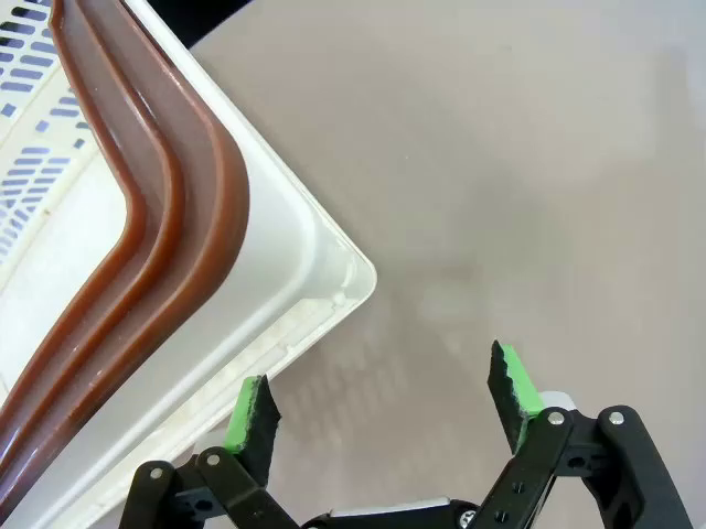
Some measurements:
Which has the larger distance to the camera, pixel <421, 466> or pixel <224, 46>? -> pixel <224, 46>
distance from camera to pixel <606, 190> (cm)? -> 22.6
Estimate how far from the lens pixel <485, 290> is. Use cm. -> 23.5
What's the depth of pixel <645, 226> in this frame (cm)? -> 22.0
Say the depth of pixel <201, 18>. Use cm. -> 28.2
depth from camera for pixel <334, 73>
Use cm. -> 26.0
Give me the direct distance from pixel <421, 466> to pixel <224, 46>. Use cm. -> 34.4
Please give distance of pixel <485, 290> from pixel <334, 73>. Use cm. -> 18.1
